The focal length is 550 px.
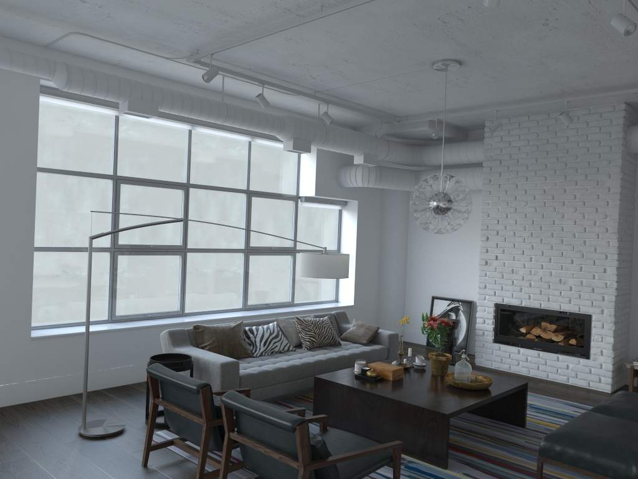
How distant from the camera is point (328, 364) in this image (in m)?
5.51

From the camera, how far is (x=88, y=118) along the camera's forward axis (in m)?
20.1

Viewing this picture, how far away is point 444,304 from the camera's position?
8189mm

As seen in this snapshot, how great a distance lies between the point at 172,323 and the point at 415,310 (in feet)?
13.2

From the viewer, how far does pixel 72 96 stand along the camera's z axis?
17.8 feet

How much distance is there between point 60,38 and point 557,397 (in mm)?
5962

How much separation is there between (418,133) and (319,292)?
76.1 feet

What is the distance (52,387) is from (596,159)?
6.20 metres

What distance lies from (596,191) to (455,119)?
199 centimetres

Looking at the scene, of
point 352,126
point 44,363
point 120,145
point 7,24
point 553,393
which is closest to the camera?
point 7,24

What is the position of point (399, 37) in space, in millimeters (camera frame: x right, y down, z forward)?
(640, -1612, 4418)

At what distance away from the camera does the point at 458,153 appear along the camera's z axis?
7.62m

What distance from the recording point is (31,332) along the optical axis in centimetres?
521

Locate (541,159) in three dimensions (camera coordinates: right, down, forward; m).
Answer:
(2.71, -0.97, 6.71)

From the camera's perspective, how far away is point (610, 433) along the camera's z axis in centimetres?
340

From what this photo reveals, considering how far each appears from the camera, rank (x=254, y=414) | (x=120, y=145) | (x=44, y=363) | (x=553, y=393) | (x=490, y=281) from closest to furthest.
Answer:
(x=254, y=414)
(x=44, y=363)
(x=553, y=393)
(x=490, y=281)
(x=120, y=145)

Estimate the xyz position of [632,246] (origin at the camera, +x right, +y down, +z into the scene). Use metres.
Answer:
(3.69, 0.08, 6.52)

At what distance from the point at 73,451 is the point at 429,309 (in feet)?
18.6

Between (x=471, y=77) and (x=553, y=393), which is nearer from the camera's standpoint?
(x=471, y=77)

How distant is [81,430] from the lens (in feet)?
14.1

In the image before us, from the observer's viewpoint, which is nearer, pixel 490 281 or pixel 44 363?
pixel 44 363

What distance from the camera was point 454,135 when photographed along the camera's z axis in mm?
7800

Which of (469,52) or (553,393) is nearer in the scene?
(469,52)
